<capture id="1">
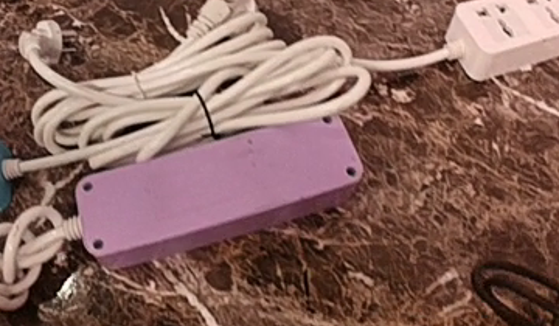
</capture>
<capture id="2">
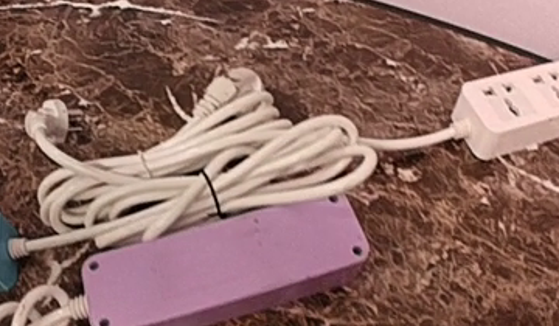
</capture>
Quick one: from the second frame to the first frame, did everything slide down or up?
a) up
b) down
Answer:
a)
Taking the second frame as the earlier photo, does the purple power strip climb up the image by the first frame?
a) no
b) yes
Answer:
b)
